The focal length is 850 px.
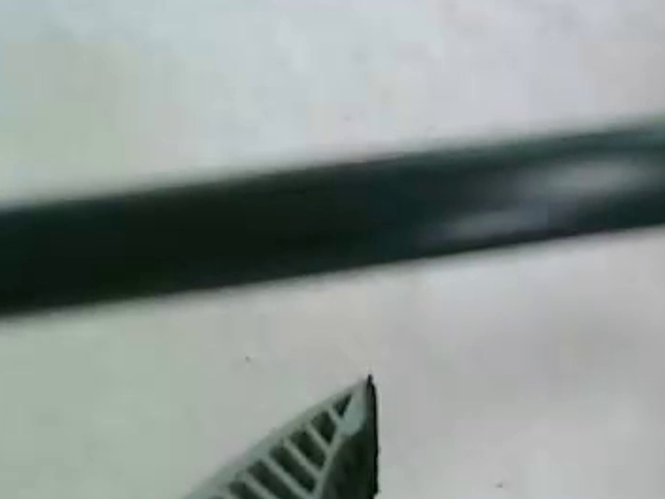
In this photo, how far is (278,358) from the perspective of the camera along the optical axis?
18.0cm

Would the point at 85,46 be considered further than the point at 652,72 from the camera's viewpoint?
Yes

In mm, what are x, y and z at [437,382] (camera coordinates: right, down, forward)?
(21, 27, 170)

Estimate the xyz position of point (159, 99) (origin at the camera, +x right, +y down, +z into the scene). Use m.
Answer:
(-0.039, -0.034, 0.199)

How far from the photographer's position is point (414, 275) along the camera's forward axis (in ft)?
0.577

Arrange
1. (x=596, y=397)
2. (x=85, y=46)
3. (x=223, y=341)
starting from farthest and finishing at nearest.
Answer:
(x=85, y=46), (x=223, y=341), (x=596, y=397)

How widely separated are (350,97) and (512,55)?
36mm

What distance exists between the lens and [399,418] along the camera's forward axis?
0.561 ft

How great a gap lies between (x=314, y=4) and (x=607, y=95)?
0.224ft

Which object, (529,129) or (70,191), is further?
(70,191)

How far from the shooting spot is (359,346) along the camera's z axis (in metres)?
0.176

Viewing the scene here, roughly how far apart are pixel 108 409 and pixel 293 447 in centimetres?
9.0

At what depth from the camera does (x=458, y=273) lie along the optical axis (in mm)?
174

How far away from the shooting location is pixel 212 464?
17.9cm

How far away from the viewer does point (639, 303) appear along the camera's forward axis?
163mm

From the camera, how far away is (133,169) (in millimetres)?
197

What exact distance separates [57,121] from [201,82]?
0.035 m

